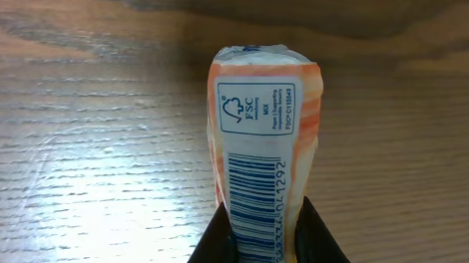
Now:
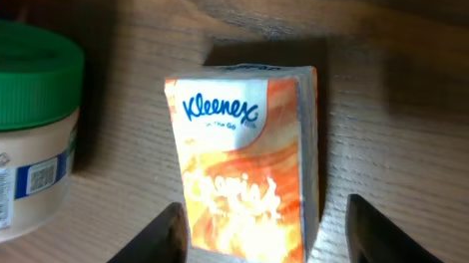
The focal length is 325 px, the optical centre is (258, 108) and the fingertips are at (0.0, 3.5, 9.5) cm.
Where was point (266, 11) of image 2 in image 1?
[91, 28]
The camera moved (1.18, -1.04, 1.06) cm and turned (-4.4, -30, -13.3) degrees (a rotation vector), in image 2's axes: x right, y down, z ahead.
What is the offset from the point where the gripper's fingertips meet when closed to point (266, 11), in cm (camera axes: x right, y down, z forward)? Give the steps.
Match in image 1: (91, 28)
Lens distortion: small
Corrected for the turn = (91, 28) rotated by (4.4, 30, 13.3) degrees = (294, -5)
Shift in x = 294 - 266 = 28 px
Pixels from centre = 294 - 258 = 36 px
Depth = (focal length * move right - pixels from centre * move ahead) / shift = (325 * 1.18 - 36 * 1.06) / 28 = (383.5 - 38.16) / 28 = 345.34 / 28 = 12.3 cm
Right of the camera = (x - centre x) * depth / focal length = (266 - 258) * 12.3 / 325 = 0.3 cm
Down from the camera = (y - centre y) * depth / focal length = (11 - 108) * 12.3 / 325 = -3.7 cm
From the fingertips = (right, down, depth) - fingertips = (0.3, -3.7, 12.3) - (0.0, 3.5, 9.5) = (0.3, -7.2, 2.8) cm
Between the fingers? no
